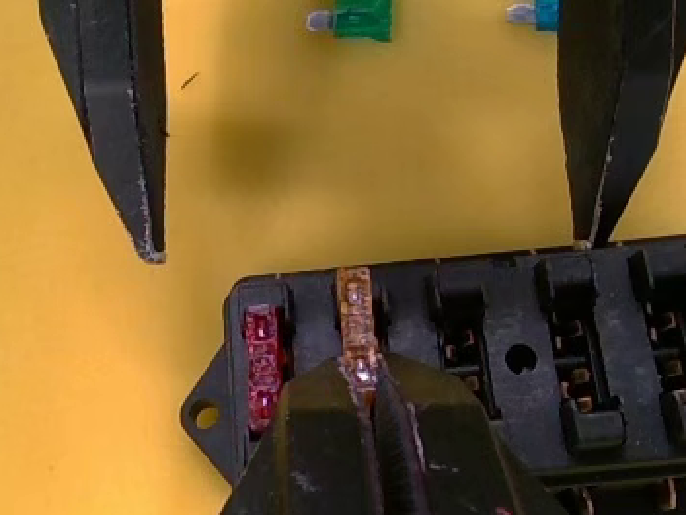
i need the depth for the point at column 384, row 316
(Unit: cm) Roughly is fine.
12 centimetres.

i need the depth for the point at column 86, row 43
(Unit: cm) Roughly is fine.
12 centimetres.

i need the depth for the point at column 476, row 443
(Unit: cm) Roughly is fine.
7 centimetres.

